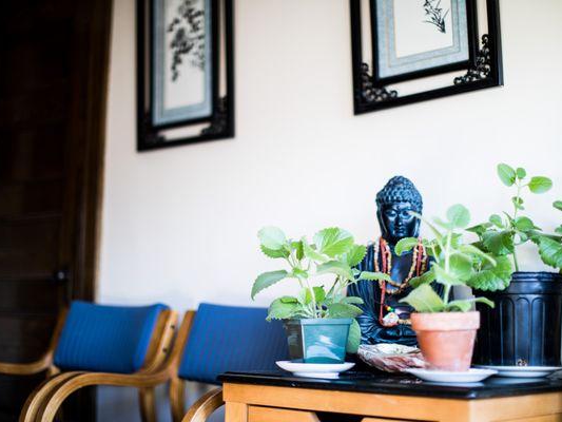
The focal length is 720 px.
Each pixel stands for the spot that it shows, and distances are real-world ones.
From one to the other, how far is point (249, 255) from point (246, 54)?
2.73 ft

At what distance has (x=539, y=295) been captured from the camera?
183cm

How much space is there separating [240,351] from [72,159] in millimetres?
1460

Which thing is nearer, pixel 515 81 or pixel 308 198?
pixel 515 81

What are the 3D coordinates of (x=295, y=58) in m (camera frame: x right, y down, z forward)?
(0.06, -0.59, 2.80)

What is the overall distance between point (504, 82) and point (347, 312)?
92 centimetres

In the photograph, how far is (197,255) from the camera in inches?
119

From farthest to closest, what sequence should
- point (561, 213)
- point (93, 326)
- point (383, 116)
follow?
point (93, 326) > point (383, 116) > point (561, 213)

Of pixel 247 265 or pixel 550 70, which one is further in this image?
pixel 247 265

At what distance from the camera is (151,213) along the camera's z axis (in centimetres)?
323

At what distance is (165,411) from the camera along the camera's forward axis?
119 inches

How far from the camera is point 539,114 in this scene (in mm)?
2187

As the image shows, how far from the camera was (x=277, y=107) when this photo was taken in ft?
9.33

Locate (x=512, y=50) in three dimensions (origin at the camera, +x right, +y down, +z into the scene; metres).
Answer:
(0.73, -0.51, 2.25)

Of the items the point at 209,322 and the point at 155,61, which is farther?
the point at 155,61

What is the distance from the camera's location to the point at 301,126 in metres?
2.76

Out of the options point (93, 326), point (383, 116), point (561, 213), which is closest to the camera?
point (561, 213)

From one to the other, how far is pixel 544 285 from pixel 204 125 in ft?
5.55

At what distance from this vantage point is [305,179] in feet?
8.93

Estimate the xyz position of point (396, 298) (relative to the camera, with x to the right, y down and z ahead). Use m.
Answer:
(0.35, 0.26, 2.14)

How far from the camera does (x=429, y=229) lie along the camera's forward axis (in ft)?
7.83

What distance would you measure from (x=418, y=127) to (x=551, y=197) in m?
0.51

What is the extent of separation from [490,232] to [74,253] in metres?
2.13
